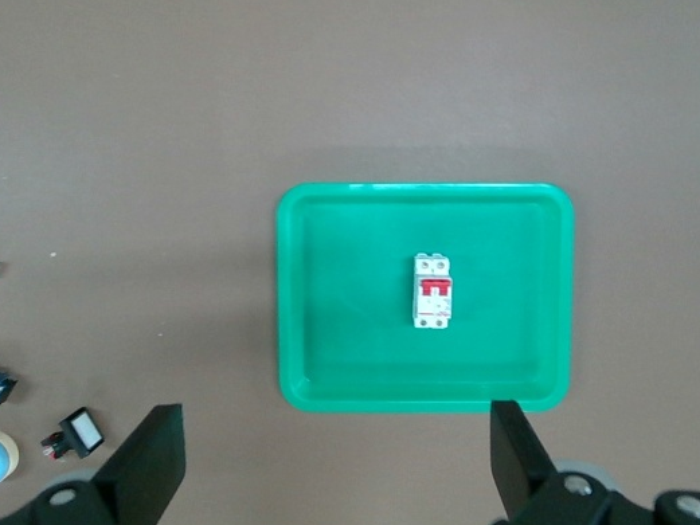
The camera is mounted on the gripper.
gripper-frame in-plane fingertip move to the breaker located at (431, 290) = 8 centimetres right, 6 centimetres down
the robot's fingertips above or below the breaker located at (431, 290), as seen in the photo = below
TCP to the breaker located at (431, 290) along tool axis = 38 centimetres
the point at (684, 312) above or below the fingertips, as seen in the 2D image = above
